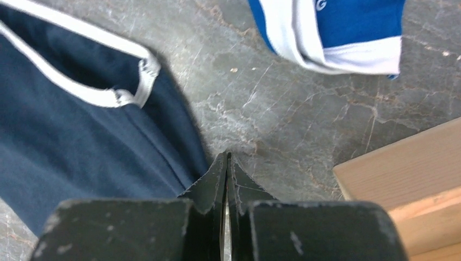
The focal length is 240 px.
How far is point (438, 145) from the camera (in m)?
0.117
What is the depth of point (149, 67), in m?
0.141
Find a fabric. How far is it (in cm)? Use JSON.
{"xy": [338, 36], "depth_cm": 12.2}
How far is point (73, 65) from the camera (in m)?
0.148
